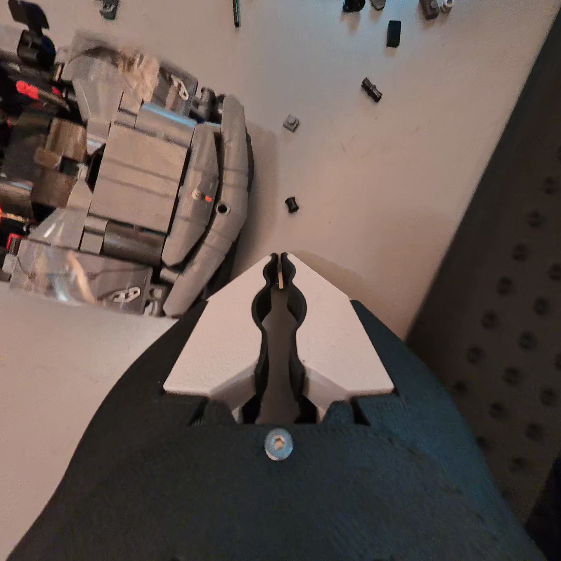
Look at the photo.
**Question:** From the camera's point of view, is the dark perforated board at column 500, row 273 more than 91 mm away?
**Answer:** yes

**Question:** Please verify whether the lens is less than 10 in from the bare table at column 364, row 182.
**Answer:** yes

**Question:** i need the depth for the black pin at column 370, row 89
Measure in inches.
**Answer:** 6.1 in

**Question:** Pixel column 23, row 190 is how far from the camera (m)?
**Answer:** 0.108 m

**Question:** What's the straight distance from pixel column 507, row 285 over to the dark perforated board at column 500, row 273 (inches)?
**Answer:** 0.3 in

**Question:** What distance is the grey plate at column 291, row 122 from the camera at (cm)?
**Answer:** 15.4 cm

